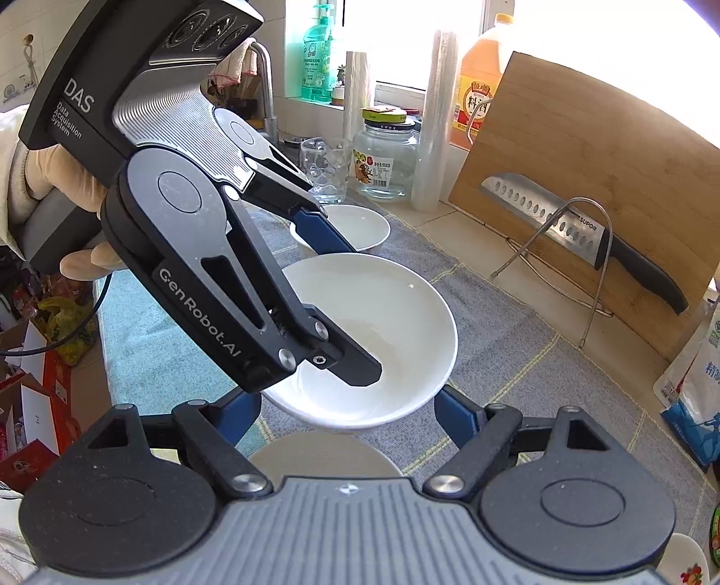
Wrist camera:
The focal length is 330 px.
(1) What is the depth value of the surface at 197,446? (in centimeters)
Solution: 6.8
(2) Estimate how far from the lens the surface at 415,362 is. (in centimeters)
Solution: 16.5
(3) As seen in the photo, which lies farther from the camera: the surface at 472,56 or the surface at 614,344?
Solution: surface at 472,56
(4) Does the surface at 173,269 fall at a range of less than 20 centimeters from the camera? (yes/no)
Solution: Yes.
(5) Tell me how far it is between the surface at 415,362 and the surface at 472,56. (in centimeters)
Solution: 49.3
